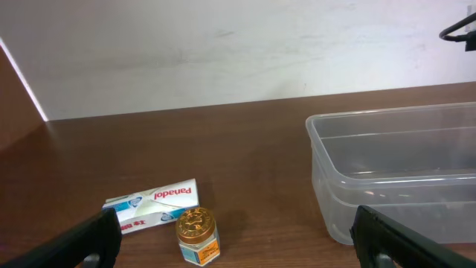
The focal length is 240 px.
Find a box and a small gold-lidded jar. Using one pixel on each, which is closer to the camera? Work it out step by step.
Box: at (147, 208), depth ≈ 29.6 cm
Small gold-lidded jar: at (195, 226), depth ≈ 23.8 cm
Depths: 23.8 < 29.6
Answer: small gold-lidded jar
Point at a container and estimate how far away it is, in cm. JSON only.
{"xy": [394, 155], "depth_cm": 32.4}
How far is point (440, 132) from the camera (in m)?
0.307
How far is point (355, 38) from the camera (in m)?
0.551
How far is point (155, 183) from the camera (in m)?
0.384
